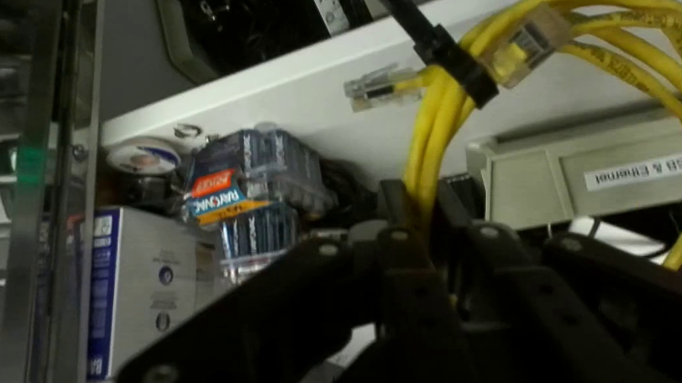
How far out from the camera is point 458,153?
1.307ft

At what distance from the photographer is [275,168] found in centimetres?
31.7

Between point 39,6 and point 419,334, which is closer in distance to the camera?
point 419,334

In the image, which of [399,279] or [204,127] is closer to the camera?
[399,279]

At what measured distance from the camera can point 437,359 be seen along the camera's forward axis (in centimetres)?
7.6

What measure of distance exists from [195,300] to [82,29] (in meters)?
0.206

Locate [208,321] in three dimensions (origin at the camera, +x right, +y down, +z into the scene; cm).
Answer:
(-2.6, 2.6, 9.5)

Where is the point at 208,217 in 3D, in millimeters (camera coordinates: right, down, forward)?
(-89, 17, 323)

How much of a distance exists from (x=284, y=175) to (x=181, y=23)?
0.268 m

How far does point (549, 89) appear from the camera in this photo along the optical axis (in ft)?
1.101

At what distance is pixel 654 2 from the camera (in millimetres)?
149

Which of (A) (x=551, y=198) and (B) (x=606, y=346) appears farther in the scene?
(A) (x=551, y=198)

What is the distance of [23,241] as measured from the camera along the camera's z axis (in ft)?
0.870

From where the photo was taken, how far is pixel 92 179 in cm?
31.7

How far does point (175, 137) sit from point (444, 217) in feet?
0.795

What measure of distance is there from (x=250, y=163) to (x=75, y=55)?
14.1 centimetres

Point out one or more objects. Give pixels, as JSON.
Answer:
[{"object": "black tie", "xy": [427, 35]}]

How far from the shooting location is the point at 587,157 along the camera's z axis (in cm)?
32.6
